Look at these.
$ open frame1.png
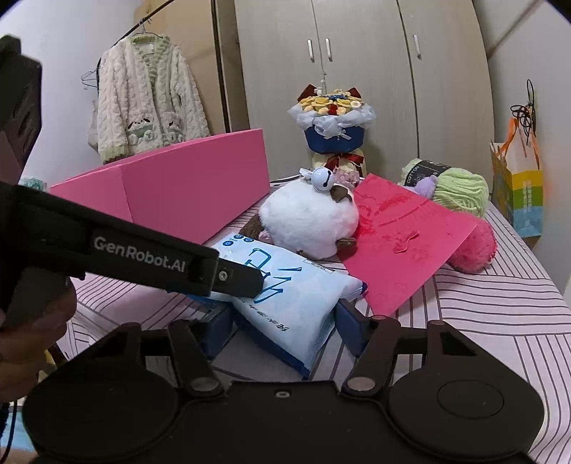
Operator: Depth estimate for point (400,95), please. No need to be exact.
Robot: roughly 0.84 metres
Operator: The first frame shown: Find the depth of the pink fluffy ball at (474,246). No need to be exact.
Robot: roughly 0.18 metres
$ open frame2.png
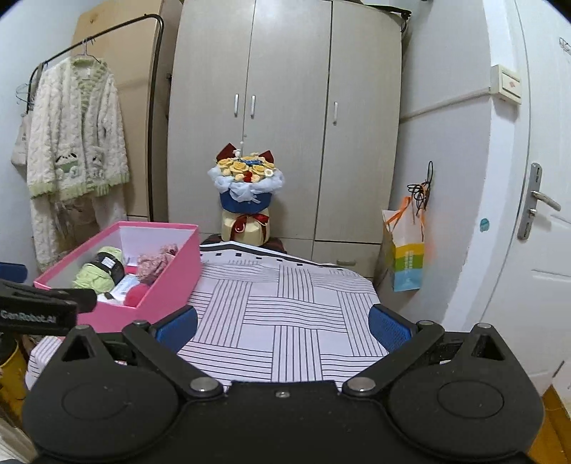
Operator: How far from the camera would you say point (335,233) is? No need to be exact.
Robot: roughly 1.27 metres
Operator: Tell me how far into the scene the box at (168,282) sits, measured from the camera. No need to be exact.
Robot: roughly 0.37 metres
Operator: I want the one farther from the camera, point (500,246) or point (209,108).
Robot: point (209,108)
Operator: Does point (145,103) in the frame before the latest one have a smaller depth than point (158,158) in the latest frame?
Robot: yes
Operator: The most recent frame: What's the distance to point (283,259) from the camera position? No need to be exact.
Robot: roughly 0.72 metres
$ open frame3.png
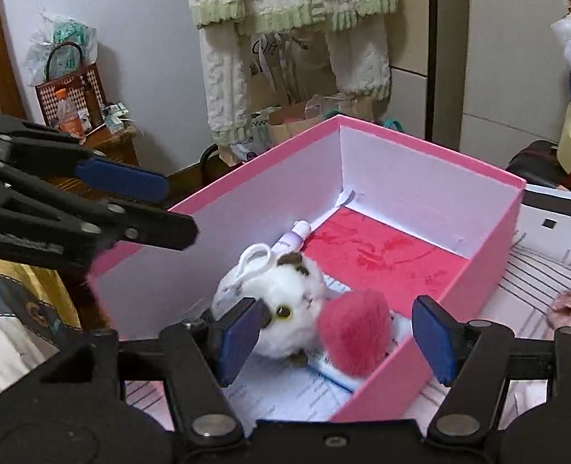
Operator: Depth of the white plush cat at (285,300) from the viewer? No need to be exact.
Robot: roughly 0.27 metres
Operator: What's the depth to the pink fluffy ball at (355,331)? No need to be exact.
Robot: roughly 0.27 metres
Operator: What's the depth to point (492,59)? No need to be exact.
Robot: roughly 0.85 metres
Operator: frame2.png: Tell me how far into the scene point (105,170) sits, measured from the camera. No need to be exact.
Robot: roughly 1.05 metres
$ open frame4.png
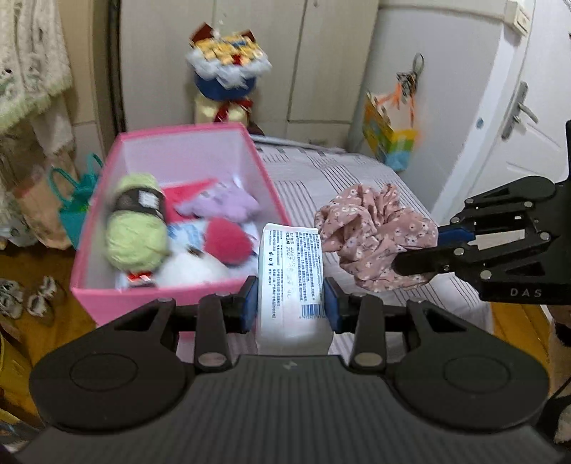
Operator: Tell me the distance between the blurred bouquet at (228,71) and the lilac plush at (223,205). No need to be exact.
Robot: roughly 0.53 metres
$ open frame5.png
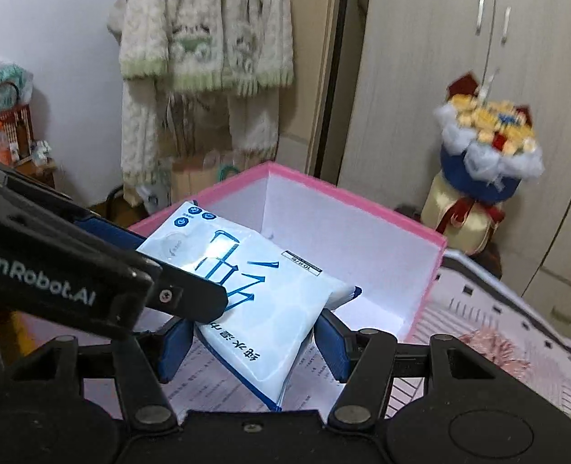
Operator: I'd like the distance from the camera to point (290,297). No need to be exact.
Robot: roughly 0.14 metres
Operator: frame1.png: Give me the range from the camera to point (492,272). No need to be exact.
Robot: roughly 0.18 metres
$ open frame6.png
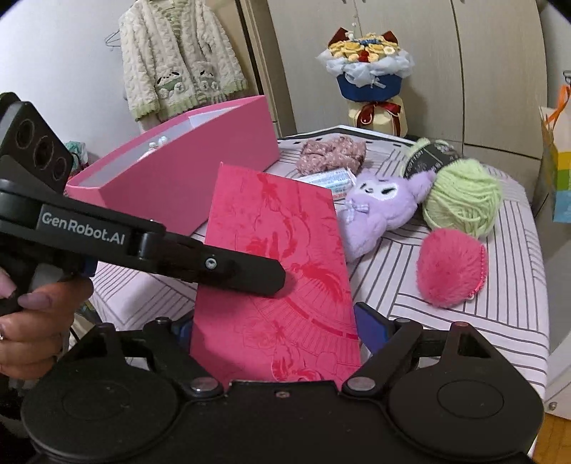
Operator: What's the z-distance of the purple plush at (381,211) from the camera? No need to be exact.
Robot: roughly 0.22 metres
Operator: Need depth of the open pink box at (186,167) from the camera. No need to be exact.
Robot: roughly 0.28 metres
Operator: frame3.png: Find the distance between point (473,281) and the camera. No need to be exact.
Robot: roughly 0.26 metres
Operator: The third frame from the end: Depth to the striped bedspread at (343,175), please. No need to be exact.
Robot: roughly 0.57 metres
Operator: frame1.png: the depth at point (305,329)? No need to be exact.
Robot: roughly 0.14 metres
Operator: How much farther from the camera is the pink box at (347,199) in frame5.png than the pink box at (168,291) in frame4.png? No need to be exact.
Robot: 0.15 metres
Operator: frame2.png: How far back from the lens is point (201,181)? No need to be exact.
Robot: roughly 1.16 metres
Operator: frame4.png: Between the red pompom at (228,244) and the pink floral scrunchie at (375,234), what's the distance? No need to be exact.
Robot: roughly 0.18 metres
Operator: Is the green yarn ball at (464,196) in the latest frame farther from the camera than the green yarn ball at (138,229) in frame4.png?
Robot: no
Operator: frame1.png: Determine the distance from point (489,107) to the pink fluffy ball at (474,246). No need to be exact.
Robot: roughly 1.02 metres
